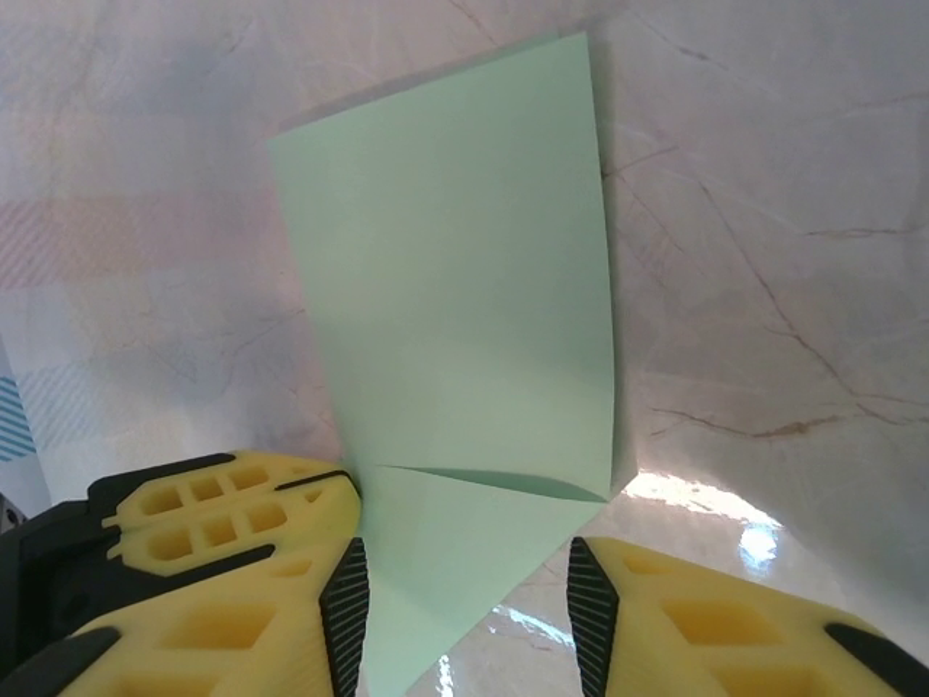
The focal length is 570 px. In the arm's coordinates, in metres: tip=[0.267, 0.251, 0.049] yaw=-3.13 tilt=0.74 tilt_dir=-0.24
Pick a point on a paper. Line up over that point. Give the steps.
Paper: at (443, 202)
Going straight down, the gripper lands at: (588, 475)
Offset right in the picture ≈ -0.039 m
Offset up in the picture ≈ 0.055 m
Picture right, in the arm's axes = (cos(yaw), sin(yaw)) = (cos(-3.13), sin(-3.13)) = (-1.000, -0.012)
Picture up, in the arm's axes = (-sin(yaw), cos(yaw)) = (0.012, -1.000)
Move = offset right × picture right + offset up × picture up = -0.039 × (-1.000, -0.012) + 0.055 × (0.012, -1.000) = (0.040, -0.055) m
Target = tip + move = (0.267, 0.251) + (0.040, -0.055) = (0.307, 0.196) m
Distance to move = √(0.040² + (-0.055)²) = 0.068 m
Lined up to begin with (within 0.02 m)? 0.068 ≥ 0.02, so no
